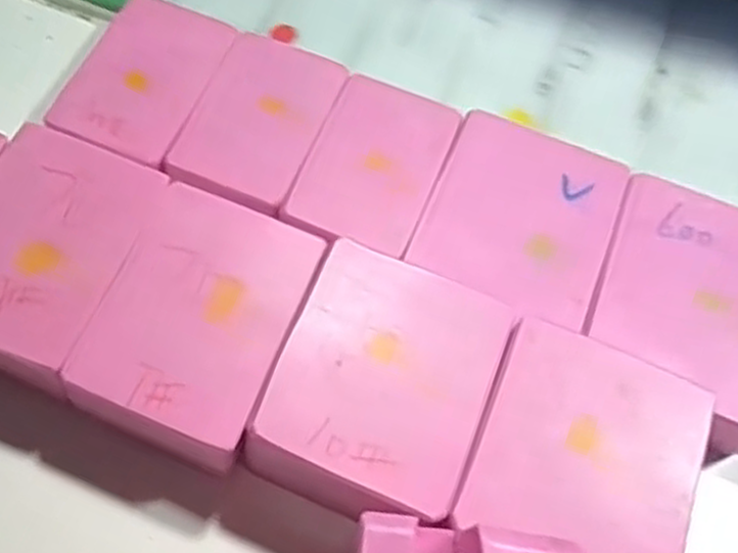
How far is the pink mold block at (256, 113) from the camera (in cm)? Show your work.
Edge pixels: (293, 46), (215, 194)
Real size ≈ 5.9 cm
Apparent size = √((293 − 215)² + (194 − 46)²) = 167 px
Focal length ≈ 810 px
Depth = focal length × real size ÷ apparent size = 810 × 5.9 ÷ 167 = 28.6 cm
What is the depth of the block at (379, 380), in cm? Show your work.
Edge pixels: (428, 271), (333, 508)
Real size ≈ 7.2 cm
Apparent size = √((428 − 333)² + (508 − 271)²) = 255 px
Depth = focal length × real size ÷ apparent size = 810 × 7.2 ÷ 255 = 22.9 cm
